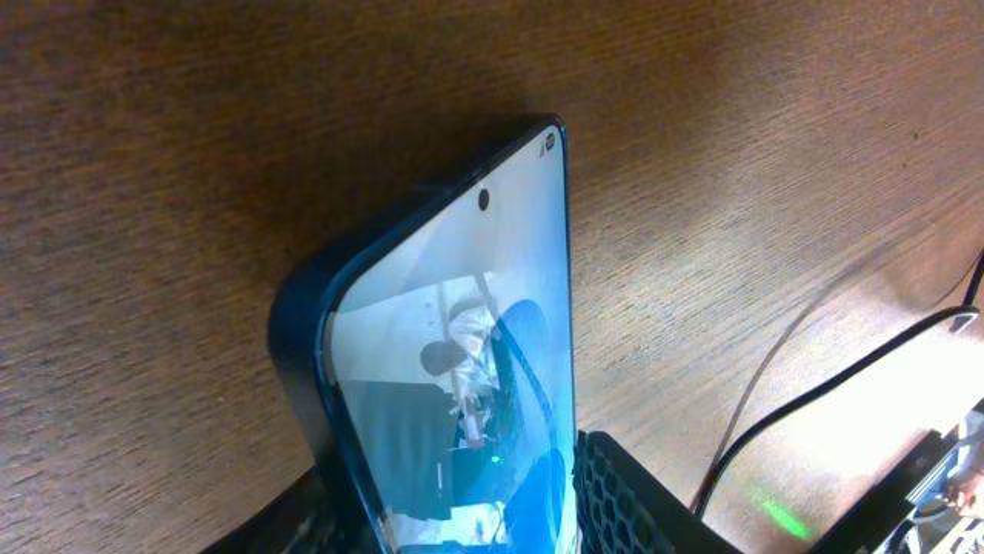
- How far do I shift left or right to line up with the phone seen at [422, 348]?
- 11 millimeters left to line up with the phone seen at [422, 348].
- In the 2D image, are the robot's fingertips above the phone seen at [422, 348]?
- No.
